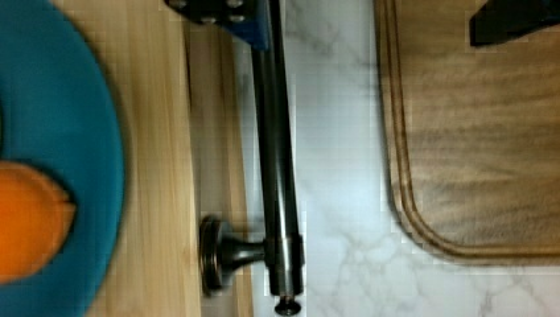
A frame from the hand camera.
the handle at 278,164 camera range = 25.2 cm
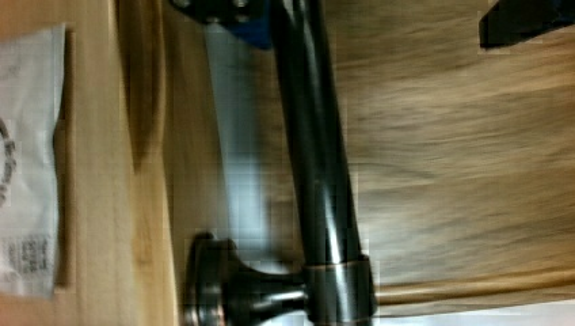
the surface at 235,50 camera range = 23.8 cm
